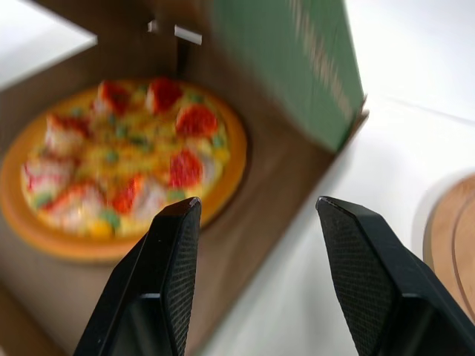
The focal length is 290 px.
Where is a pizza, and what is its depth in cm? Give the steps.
Pixel: (130, 147)
Endpoints: (24, 195), (232, 114)
Size in pixels = √((232 − 24)² + (195 − 114)²) = 223 px
Actual size ≈ 14.8 cm
Depth = focal length × actual size / size in pixels = 290 × 14.8 / 223 = 19.2 cm
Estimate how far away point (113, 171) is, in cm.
18.7
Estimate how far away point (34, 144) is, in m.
0.202
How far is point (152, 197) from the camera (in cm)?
17.4
